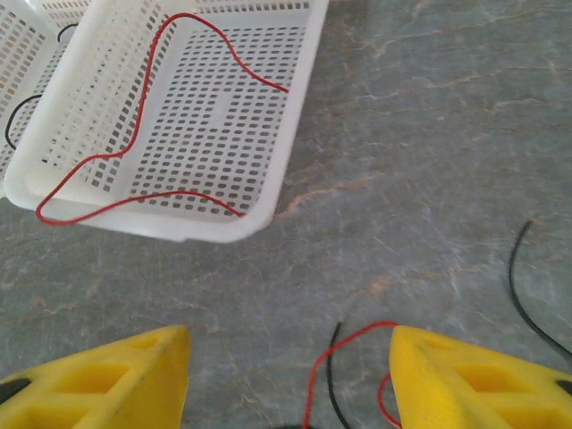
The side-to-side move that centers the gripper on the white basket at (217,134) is 8.2 centimetres to the left.
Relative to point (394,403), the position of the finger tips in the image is higher.
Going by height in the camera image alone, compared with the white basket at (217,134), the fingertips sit lower.
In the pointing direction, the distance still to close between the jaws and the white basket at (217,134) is 32.7 centimetres.
